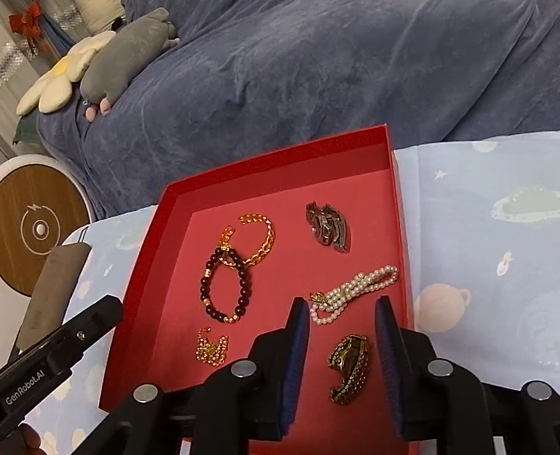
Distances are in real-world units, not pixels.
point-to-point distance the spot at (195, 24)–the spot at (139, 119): 0.481 meters.
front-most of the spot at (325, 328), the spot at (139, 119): The spot at (325, 328).
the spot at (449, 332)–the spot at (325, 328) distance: 0.087 meters.
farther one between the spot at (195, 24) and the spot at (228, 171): The spot at (195, 24).
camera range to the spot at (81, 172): 1.065 meters.
